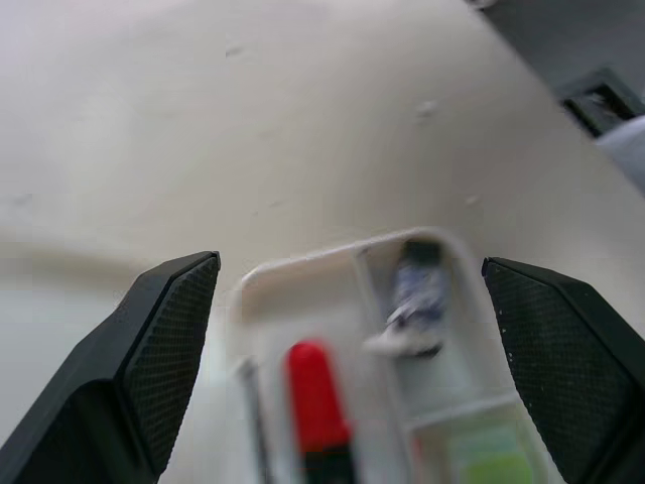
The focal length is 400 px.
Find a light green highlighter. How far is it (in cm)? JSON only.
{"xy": [489, 456], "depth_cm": 13.5}
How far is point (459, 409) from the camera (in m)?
0.141
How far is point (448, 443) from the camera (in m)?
0.138
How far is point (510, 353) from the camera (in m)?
0.089
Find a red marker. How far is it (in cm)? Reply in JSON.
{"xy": [324, 431], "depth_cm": 14.1}
